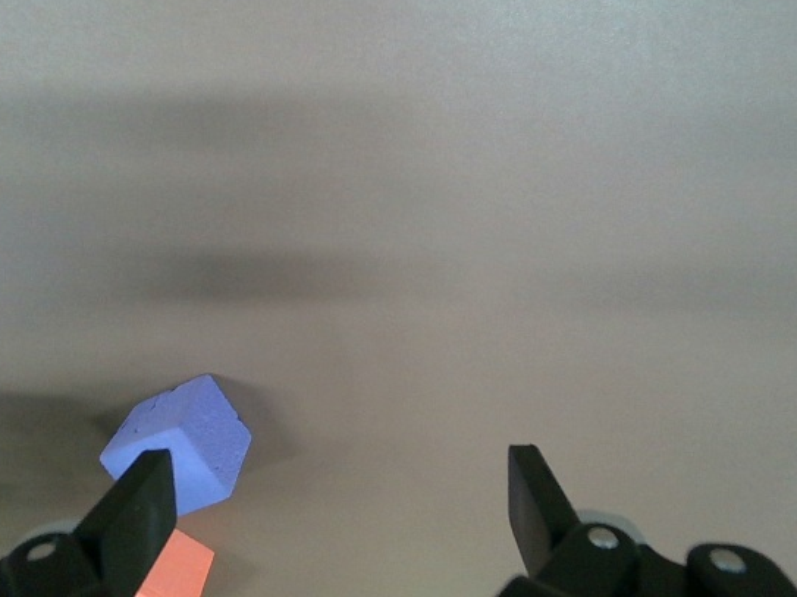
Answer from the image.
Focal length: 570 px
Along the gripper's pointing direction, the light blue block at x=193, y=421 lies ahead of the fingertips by 176 mm.
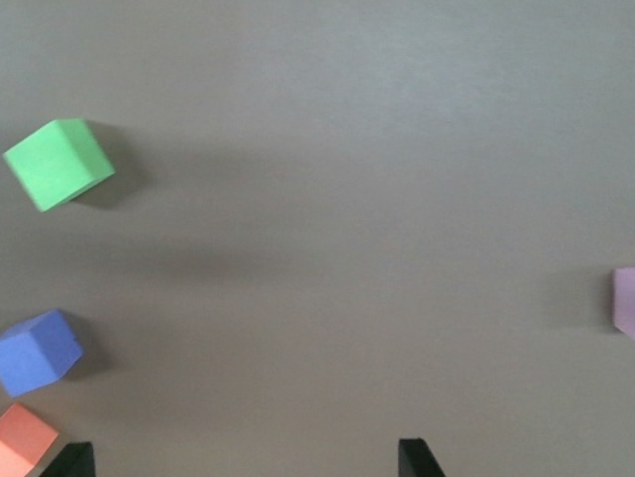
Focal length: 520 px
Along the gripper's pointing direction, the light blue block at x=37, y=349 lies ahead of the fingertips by 336 mm.
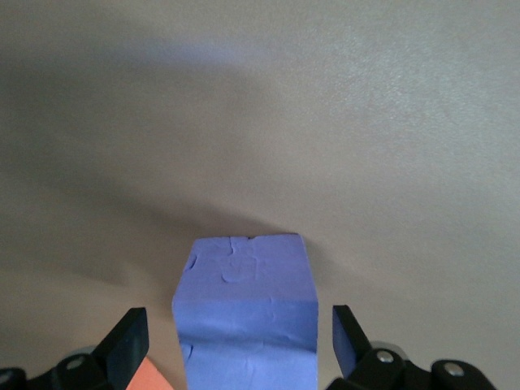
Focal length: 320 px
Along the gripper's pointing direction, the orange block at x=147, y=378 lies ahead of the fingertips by 32 mm.
